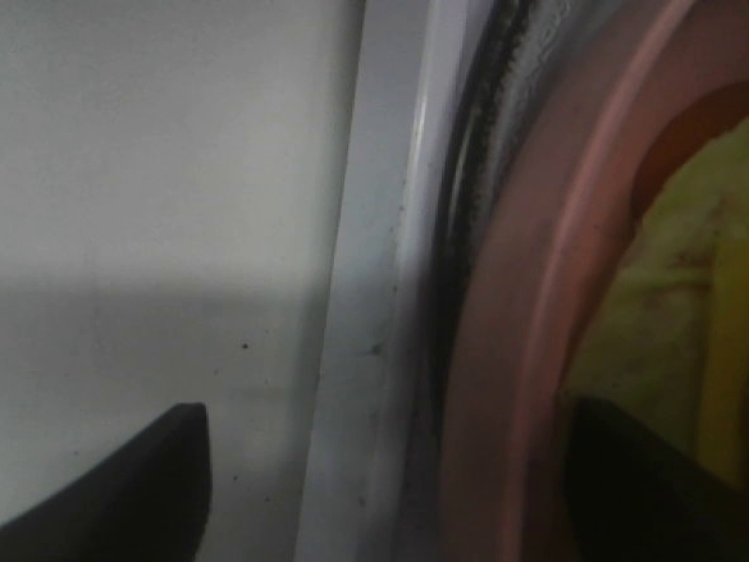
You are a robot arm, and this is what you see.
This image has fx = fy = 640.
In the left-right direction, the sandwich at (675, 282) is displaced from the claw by 5.2 cm right.
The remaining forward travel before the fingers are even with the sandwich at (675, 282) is 0.6 cm.
